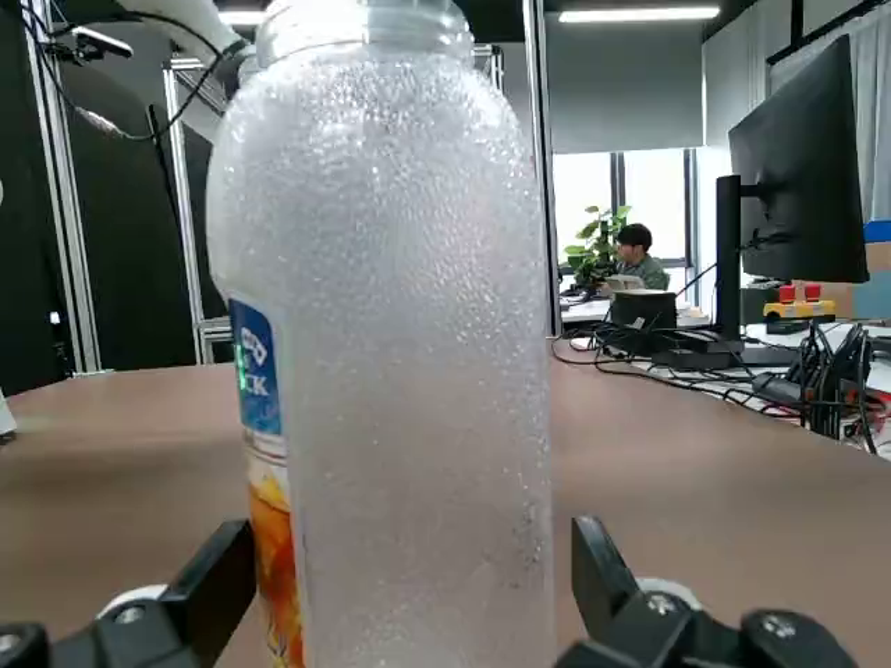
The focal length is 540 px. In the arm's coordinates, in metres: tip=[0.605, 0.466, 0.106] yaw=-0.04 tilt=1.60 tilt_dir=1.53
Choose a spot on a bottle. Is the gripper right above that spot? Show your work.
Bottle: pixel (376, 237)
Going straight down, the gripper lands: below the image
Gap right in the image ≈ -0.001 m
Gap up in the image ≈ -0.041 m (measured in the arm's xy plane; from this camera angle, the point appears above the landing spot)
Image right, in the arm's axes = (cos(yaw), sin(yaw)) = (cos(-0.04), sin(-0.04)) = (0.999, -0.040)
Image up, in the arm's axes = (-sin(yaw), cos(yaw)) = (0.040, 0.999)
Move = gap right * image right + gap up * image up = -0.001 * (0.999, -0.040) + (-0.041) * (0.040, 0.999) = (-0.003, -0.041) m
Target = tip + move = (0.605, 0.466) + (-0.003, -0.041) = (0.602, 0.425) m
Distance to move = sqrt((-0.003)^2 + (-0.041)^2) = 0.041 m
Lined up (within 0.02 m)? 0.041 >= 0.02, so no
